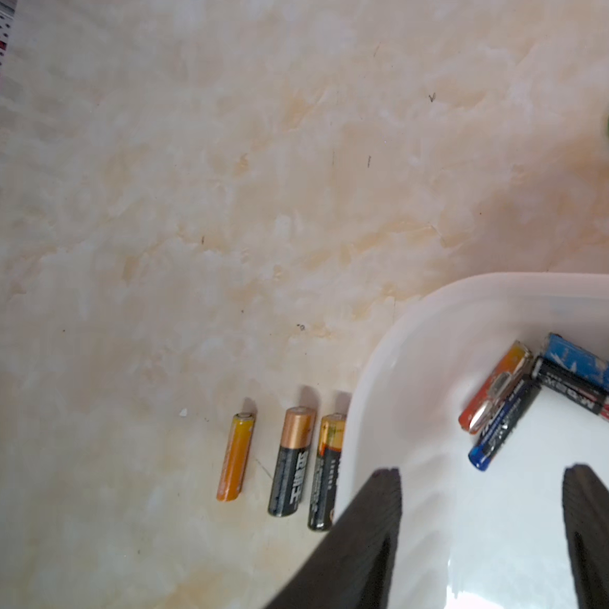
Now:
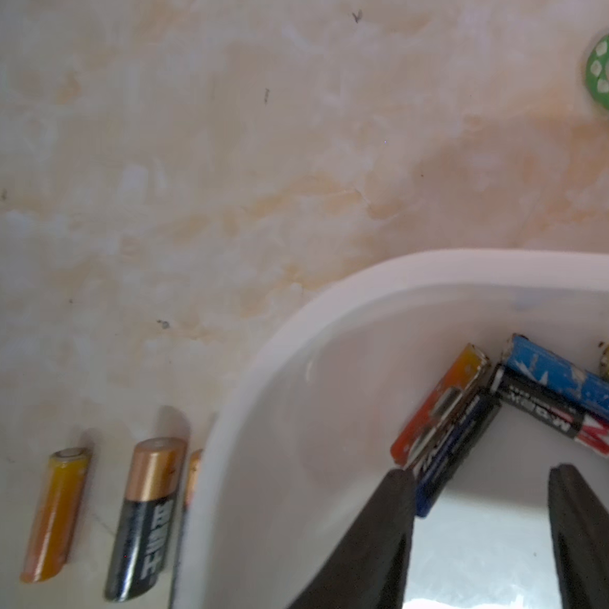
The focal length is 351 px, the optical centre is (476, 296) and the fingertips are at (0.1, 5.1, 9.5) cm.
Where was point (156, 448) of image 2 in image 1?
[299, 413]
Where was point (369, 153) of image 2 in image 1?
[441, 198]
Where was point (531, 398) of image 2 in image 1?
[563, 382]
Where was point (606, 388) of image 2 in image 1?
out of view
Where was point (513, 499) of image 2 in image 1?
[549, 462]
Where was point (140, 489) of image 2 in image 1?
[289, 440]
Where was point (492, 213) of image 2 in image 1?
[534, 240]
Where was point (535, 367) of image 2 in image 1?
[566, 358]
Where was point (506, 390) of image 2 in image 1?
[544, 375]
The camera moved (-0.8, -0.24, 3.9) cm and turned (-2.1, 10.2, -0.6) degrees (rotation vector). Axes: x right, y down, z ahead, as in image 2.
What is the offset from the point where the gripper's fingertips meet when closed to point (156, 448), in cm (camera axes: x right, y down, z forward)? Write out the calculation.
Match in image 1: (299, 413)
Lens distortion: small
Without the rotation = (299, 413) rotated by (2.1, -10.2, 0.6) degrees = (213, 409)
Shift in x = 213 - 156 = 57 px
Pixels from centre = 213 - 476 = -263 px
Depth = (focal length * move right - pixels from centre * move ahead) / shift = (351 * (-0.8) - (-263) * 3.9) / 57 = (-280.8 - (-1025.7)) / 57 = 744.9 / 57 = 13.1 cm
Right of the camera: about -12.0 cm
Down from the camera: about 5.3 cm
Offset = (right, down, depth) - fingertips = (-12.0, 5.3, 13.1) - (0.1, 5.1, 9.5) = (-12.1, 0.2, 3.6) cm
Would closing now pinch that exact spot? no
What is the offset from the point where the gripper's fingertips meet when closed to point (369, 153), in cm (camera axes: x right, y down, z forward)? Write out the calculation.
Match in image 1: (441, 198)
Lens distortion: small
Without the rotation = (441, 198) rotated by (2.1, -10.2, 0.6) degrees = (376, 180)
Shift in y = 180 - 153 = 27 px
Pixels from centre = 180 - 296 = -116 px
Depth = (focal length * move down - pixels from centre * move ahead) / shift = (351 * (-0.24) - (-116) * 3.9) / 27 = (-84.24 - (-452.4)) / 27 = 368.16 / 27 = 13.6 cm
Right of the camera: about -4.2 cm
Down from the camera: about -5.2 cm
Offset = (right, down, depth) - fingertips = (-4.2, -5.2, 13.6) - (0.1, 5.1, 9.5) = (-4.3, -10.3, 4.1) cm
Would closing now pinch that exact spot? no
